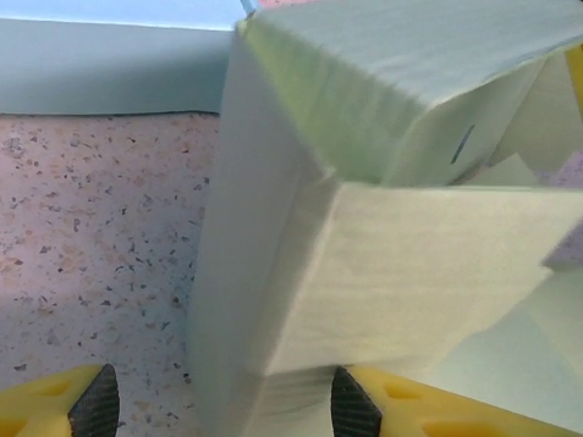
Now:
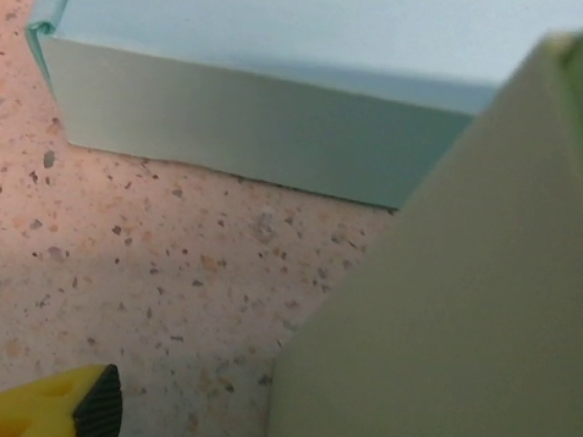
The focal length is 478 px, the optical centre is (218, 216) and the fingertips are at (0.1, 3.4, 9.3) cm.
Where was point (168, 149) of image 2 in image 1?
out of view
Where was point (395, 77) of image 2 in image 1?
[69, 7]
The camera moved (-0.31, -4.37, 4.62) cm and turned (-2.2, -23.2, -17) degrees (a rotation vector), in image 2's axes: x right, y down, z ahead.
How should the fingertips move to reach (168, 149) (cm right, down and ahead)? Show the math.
Match in image 1: out of view, so can't triangulate
Estimated depth ≈ 13.1 cm
Right of the camera = (x - centre x) · depth / focal length = (168 - 218) · 13.1 / 478 = -1.4 cm
Down from the camera = (y - centre y) · depth / focal length = (149 - 216) · 13.1 / 478 = -1.8 cm
From the fingertips = (right, down, depth) - fingertips = (-1.4, -1.8, 13.1) - (0.1, 3.4, 9.3) = (-1.5, -5.2, 3.8) cm
Would closing now pinch that exact spot? no
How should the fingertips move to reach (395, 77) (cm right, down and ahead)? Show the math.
Match in image 1: (69, 7)
Lens distortion: small
Corrected for the turn = (69, 7) rotated by (2.2, 23.2, 17) degrees = (334, -18)
Parallax in y = -18 - 77 = -95 px
Pixels from centre = -18 - 216 = -234 px
Depth = (focal length · move down - pixels from centre · move ahead) / parallax = (478 · (-4.37) - (-234) · 4.62) / (-95) = (-2088.86 - (-1081.08)) / (-95) = -1007.78 / (-95) = 10.6 cm
Right of the camera = (x - centre x) · depth / focal length = (395 - 218) · 10.6 / 478 = 3.9 cm
Down from the camera = (y - centre y) · depth / focal length = (77 - 216) · 10.6 / 478 = -3.1 cm
From the fingertips = (right, down, depth) - fingertips = (3.9, -3.1, 10.6) - (0.1, 3.4, 9.3) = (3.8, -6.5, 1.3) cm
Would closing now pinch that exact spot? no
